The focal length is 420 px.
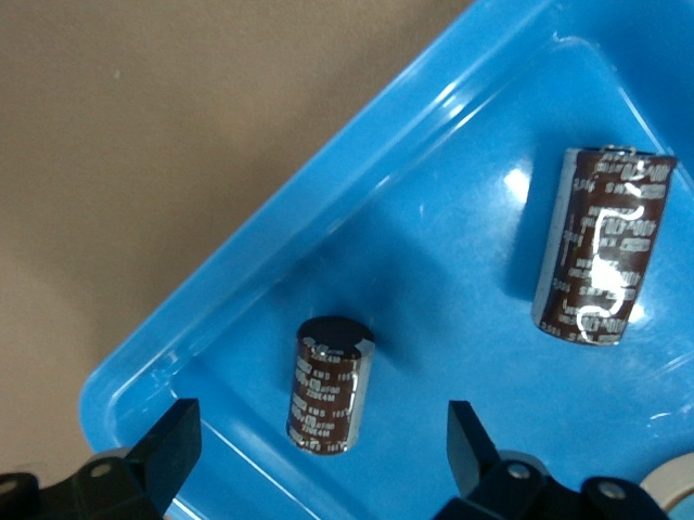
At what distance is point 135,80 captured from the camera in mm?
149

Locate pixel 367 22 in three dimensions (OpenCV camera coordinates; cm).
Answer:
(0.5, -7.9, 13.7)

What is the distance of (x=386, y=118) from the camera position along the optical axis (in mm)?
117

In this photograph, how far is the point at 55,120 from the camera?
15.6 cm

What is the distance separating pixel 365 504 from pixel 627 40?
0.214 m

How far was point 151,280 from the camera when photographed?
0.175 m

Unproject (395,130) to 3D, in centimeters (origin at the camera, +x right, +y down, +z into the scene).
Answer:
(1.3, -3.8, 11.8)

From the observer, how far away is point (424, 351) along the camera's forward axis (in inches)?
6.84

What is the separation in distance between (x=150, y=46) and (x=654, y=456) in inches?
10.27

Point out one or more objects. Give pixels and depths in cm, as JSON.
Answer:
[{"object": "larger capacitor", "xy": [602, 248], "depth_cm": 12.7}, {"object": "small capacitor", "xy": [329, 385], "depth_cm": 15.0}]

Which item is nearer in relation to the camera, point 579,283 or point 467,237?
point 579,283

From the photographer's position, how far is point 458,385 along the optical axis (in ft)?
0.584

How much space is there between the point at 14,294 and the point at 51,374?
0.042 metres

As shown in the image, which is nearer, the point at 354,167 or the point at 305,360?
the point at 354,167

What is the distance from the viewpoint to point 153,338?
0.149 meters

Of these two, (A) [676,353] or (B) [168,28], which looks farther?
(A) [676,353]

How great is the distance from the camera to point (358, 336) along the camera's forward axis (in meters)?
0.159

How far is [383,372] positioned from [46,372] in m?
0.159
